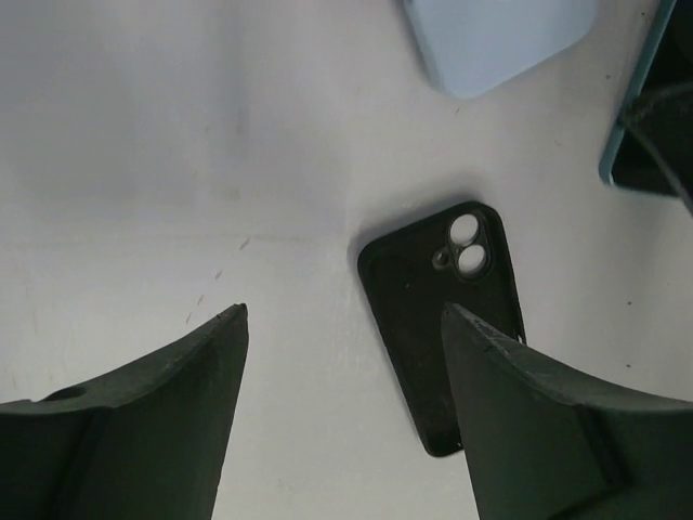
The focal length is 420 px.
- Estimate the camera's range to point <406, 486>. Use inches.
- Roughly 10.7 in.
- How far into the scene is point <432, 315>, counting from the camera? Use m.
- The depth is 0.227 m.
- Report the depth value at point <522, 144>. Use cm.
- Roughly 20.6 cm.
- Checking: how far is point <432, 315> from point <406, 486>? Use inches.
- I get 5.0 in.
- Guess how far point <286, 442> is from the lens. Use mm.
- It's roughly 239 mm from the lens.
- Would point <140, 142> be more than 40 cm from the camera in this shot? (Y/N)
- N.
